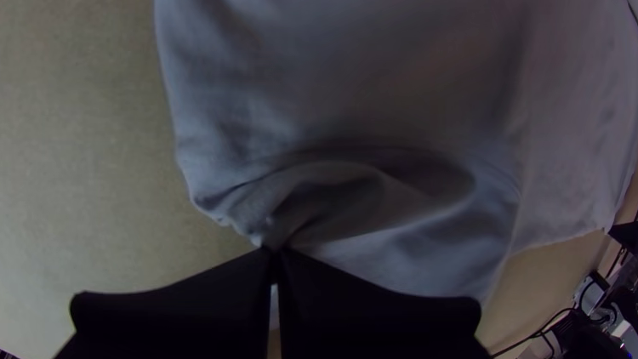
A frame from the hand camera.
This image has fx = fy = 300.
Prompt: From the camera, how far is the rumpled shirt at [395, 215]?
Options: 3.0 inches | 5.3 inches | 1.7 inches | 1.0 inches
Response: 5.3 inches

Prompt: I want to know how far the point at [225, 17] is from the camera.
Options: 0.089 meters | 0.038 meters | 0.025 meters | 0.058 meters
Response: 0.089 meters

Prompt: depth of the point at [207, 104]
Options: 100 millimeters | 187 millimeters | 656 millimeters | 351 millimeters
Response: 100 millimeters

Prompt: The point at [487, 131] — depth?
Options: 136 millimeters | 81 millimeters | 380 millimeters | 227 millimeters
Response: 136 millimeters

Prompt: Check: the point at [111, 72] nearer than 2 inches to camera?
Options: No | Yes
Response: No

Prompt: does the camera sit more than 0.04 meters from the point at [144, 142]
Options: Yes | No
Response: Yes

